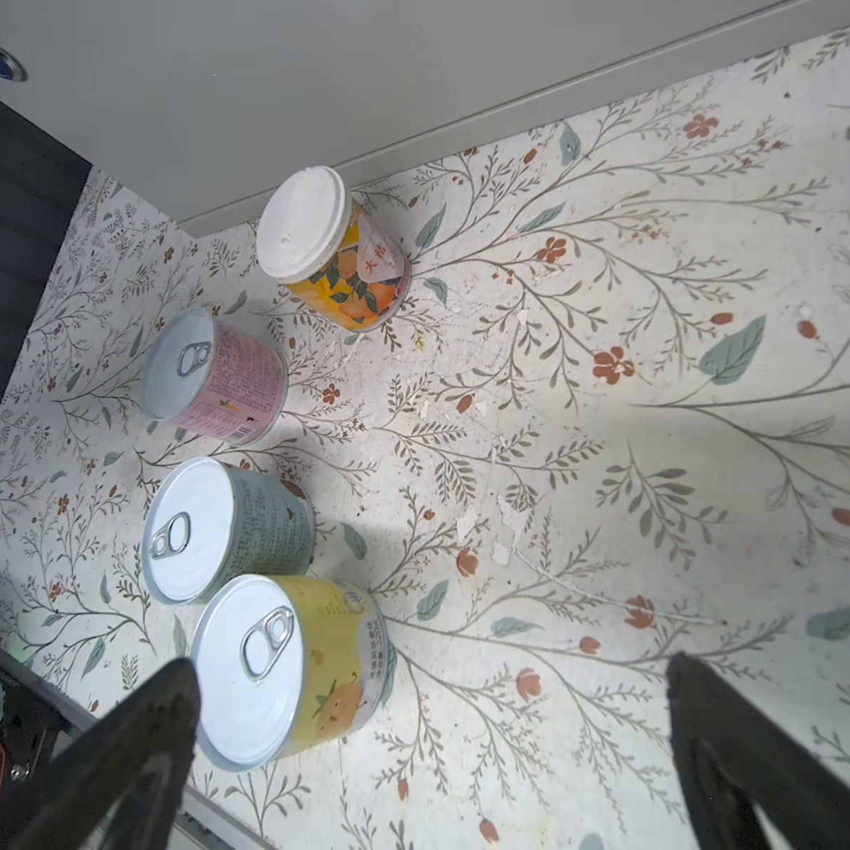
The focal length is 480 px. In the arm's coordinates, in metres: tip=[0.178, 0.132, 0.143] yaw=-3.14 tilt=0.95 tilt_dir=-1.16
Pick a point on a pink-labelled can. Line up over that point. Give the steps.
Pink-labelled can: at (213, 379)
Going straight down, the gripper lands at: (584, 647)
Error right in the image ≈ -0.198 m
Error up in the image ≈ 0.141 m
Image right, in the arm's axes = (cos(yaw), sin(yaw)) = (cos(-3.14), sin(-3.14)) = (-1.000, -0.002)
Image up, in the arm's axes = (-sin(yaw), cos(yaw)) = (0.002, -1.000)
Move = error right × image right + error up × image up = -0.198 × (-1.000, -0.002) + 0.141 × (0.002, -1.000) = (0.198, -0.141) m
Target = tip + move = (0.178, 0.132) + (0.198, -0.141) = (0.376, -0.009) m
Distance to move = √(0.198² + (-0.141)²) = 0.243 m
Lined up to begin with (within 0.02 m)? 0.243 ≥ 0.02, so no
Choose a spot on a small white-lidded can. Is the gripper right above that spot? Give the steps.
Small white-lidded can: at (231, 520)
Going straight down, the gripper lands at: (584, 647)
Error right in the image ≈ -0.159 m
Error up in the image ≈ 0.055 m
Image right, in the arm's axes = (cos(yaw), sin(yaw)) = (cos(-3.14), sin(-3.14)) = (-1.000, -0.002)
Image up, in the arm's axes = (-sin(yaw), cos(yaw)) = (0.002, -1.000)
Move = error right × image right + error up × image up = -0.159 × (-1.000, -0.002) + 0.055 × (0.002, -1.000) = (0.159, -0.055) m
Target = tip + move = (0.178, 0.132) + (0.159, -0.055) = (0.337, 0.077) m
Distance to move = √(0.159² + (-0.055)²) = 0.168 m
Lined up (within 0.02 m)? 0.168 ≥ 0.02, so no
